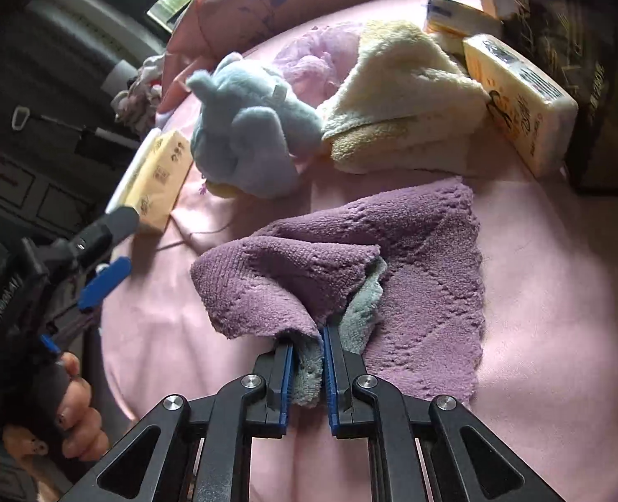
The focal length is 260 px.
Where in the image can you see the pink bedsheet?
(556,314)

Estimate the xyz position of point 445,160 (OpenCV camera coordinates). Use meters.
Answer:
(0.072, -0.049, 0.118)

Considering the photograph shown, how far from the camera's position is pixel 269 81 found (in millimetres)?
120

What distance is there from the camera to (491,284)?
8.9 centimetres

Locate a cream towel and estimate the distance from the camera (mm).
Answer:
(402,105), 108 mm

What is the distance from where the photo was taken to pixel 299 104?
0.434 ft

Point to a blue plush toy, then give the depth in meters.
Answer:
(247, 134), 0.121 meters

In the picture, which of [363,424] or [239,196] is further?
[239,196]

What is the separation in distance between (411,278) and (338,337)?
0.136 feet

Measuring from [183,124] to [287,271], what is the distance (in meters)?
0.383

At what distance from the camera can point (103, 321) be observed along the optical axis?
281 millimetres

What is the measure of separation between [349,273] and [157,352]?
18.5cm

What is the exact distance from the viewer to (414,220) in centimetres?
10.8

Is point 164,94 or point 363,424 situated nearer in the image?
point 363,424

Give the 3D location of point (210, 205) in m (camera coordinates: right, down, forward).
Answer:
(-0.088, -0.042, 0.218)

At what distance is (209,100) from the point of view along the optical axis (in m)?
0.120

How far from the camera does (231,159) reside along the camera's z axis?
0.147 meters

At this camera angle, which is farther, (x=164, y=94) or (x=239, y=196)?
(x=164, y=94)

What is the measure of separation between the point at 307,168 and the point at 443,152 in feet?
0.289

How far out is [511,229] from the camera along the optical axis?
92mm
